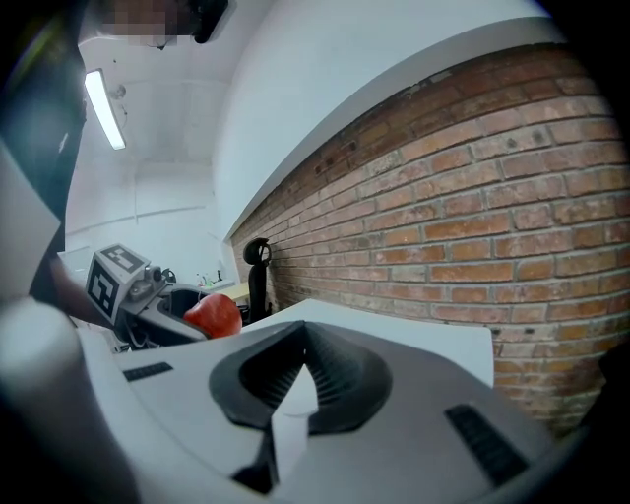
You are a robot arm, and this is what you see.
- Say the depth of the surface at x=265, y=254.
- 94.6cm
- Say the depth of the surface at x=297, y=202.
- 69.2cm
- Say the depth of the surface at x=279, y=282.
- 102.3cm
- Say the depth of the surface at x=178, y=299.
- 18.0cm
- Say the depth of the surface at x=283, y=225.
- 83.0cm
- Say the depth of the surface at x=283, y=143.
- 48.9cm
